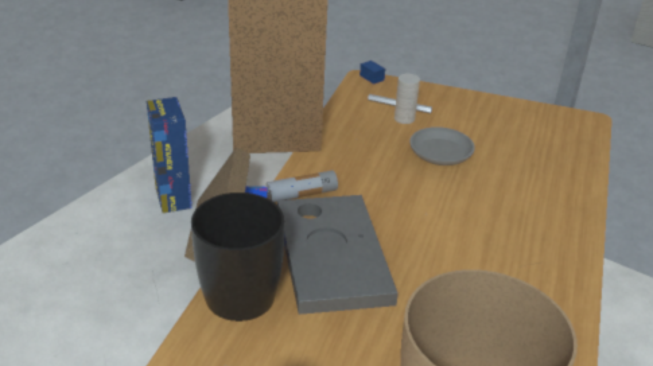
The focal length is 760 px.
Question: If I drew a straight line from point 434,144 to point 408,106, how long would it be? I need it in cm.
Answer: about 5.8 centimeters

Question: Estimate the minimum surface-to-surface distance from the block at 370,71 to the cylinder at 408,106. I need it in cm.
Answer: about 7.6 centimeters

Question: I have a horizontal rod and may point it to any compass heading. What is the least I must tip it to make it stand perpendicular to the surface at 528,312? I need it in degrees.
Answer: about 2 degrees

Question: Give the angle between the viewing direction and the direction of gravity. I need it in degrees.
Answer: about 54 degrees

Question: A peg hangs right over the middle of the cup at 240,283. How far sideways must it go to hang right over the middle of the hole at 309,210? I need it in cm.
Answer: about 11.7 centimeters

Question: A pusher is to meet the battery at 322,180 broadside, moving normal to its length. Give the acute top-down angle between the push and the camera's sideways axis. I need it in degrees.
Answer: about 68 degrees

